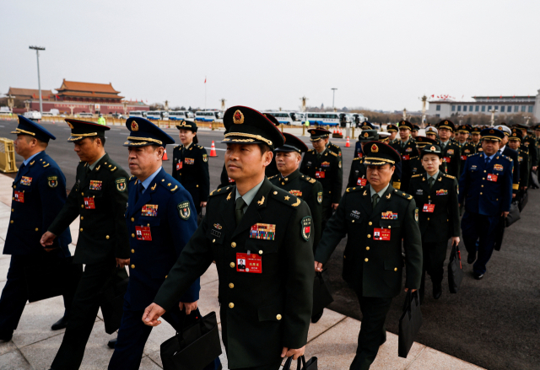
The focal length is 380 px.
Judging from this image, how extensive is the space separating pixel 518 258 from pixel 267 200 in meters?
6.53

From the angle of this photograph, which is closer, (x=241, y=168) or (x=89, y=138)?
(x=241, y=168)

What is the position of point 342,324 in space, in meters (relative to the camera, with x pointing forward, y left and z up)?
(4.45, -0.85, -1.65)

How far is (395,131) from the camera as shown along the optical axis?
1179 centimetres

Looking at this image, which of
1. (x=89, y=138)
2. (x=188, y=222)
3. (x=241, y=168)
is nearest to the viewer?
(x=241, y=168)

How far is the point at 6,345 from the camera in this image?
3861mm

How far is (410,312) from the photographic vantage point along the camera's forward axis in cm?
322

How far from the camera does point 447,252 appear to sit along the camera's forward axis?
278 inches

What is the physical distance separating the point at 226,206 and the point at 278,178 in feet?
8.76

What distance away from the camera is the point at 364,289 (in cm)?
345

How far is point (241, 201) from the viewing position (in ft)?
7.50

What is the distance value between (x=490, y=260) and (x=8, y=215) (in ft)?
34.0

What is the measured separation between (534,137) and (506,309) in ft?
37.8

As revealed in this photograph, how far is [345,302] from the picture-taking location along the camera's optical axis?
5.09 metres

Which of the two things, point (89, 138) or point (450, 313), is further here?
point (450, 313)

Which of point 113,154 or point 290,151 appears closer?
point 290,151

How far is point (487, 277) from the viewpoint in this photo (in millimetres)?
5973

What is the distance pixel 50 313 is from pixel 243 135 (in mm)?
3946

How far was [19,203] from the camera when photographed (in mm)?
3971

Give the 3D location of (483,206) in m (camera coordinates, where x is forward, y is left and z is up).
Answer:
(6.12, -3.48, -0.34)

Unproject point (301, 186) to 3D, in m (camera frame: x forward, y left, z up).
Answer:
(4.66, -0.39, -0.02)

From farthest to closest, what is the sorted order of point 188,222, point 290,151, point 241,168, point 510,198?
point 510,198 > point 290,151 > point 188,222 > point 241,168

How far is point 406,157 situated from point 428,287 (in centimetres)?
527
